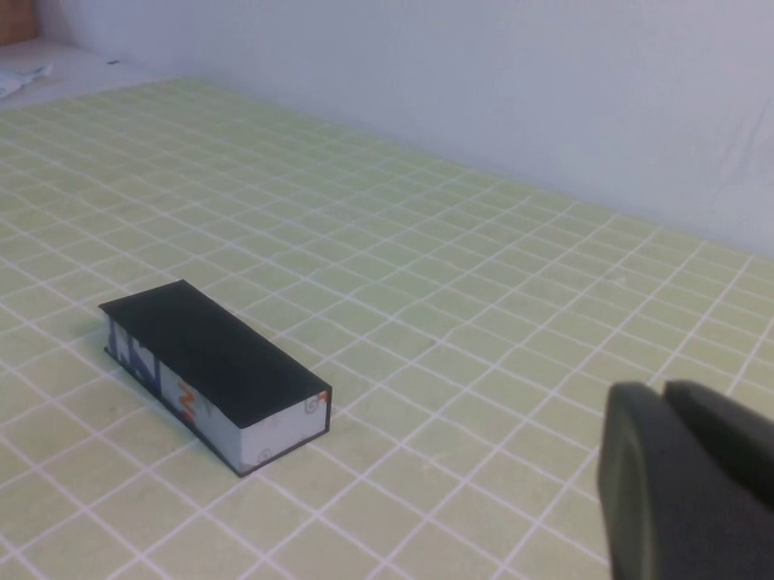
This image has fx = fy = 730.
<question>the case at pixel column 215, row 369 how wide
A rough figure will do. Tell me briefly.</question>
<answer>I'd estimate 73 millimetres.</answer>
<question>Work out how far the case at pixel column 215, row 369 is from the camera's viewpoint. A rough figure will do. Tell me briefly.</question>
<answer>452 millimetres from the camera.</answer>
